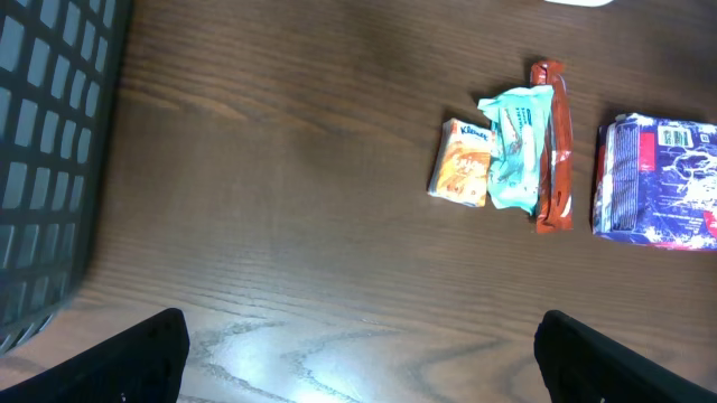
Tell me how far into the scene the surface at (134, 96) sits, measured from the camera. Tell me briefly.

32.8cm, roughly.

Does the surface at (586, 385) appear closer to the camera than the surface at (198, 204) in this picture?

Yes

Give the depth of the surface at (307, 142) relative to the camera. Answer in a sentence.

That's 34.8cm.

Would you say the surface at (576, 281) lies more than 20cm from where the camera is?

Yes

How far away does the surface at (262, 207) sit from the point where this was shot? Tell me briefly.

Close to 33.9cm.

